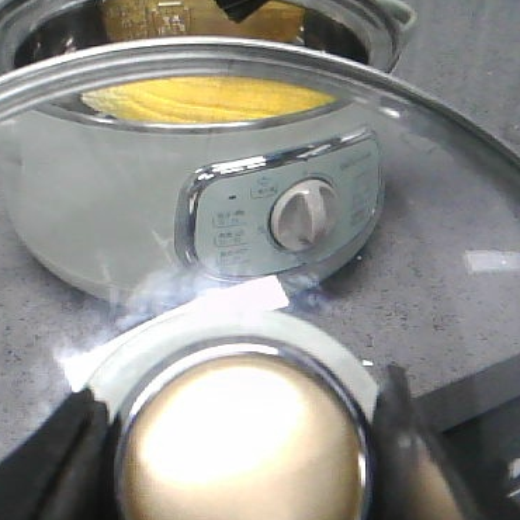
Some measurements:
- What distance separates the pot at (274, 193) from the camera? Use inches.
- The depth is 13.9 inches.
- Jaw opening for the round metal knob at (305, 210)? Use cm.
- Looks like 4.1 centimeters.
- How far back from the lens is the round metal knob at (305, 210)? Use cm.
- The depth is 36.5 centimeters.
